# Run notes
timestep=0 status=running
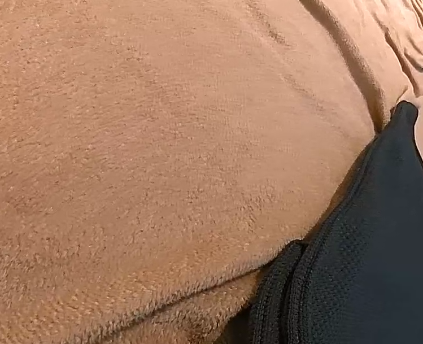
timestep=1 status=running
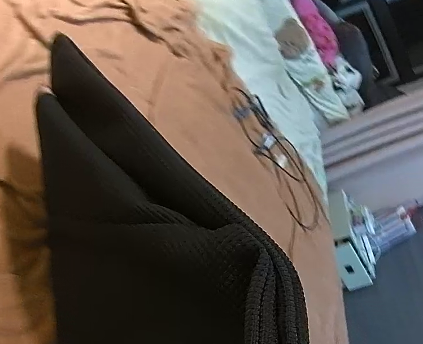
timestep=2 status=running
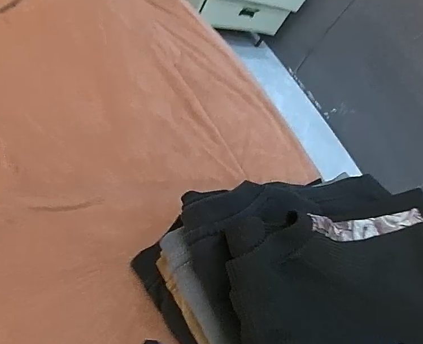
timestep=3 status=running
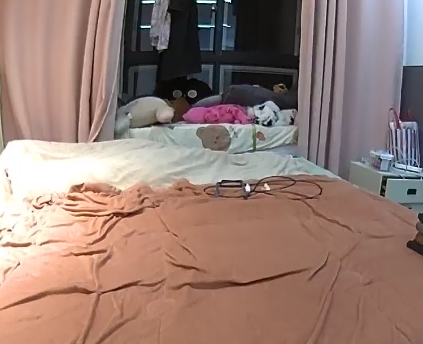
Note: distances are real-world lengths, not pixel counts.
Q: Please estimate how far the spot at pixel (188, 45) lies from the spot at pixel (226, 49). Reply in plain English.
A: Looks like 67.4cm.
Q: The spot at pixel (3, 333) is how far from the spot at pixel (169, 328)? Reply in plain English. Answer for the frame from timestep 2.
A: Roughly 13.3cm in a straight line.
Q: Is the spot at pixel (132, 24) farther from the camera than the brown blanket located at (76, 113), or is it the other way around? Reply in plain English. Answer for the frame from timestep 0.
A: My answer is the spot at pixel (132, 24).
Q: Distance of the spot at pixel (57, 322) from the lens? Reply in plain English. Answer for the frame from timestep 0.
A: Estimated at 8.1cm.
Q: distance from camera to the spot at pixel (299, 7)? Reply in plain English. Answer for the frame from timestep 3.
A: Roughly 270.7cm.
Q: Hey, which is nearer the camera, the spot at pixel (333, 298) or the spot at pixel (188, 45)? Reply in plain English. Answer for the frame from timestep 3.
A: The spot at pixel (333, 298) sits closer.
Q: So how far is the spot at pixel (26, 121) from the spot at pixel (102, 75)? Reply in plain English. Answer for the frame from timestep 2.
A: Straight line: 10.3cm.
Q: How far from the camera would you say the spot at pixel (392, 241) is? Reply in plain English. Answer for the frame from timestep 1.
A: Roughly 177.0cm from the viewpoint.
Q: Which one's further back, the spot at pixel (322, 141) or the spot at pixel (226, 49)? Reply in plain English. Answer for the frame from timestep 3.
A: That's the spot at pixel (226, 49).
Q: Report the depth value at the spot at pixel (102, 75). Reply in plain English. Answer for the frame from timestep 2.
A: It's 38.1cm away.
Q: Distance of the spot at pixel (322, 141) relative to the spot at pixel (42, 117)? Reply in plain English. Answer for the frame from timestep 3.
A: Just about 161.6cm.
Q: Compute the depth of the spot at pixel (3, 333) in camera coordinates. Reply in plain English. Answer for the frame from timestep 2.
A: Close to 20.4cm.
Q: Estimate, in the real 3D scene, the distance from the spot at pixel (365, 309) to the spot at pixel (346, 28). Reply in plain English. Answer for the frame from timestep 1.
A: Estimated: 152.4cm.
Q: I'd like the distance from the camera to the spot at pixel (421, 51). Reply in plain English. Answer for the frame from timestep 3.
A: Close to 186.4cm.
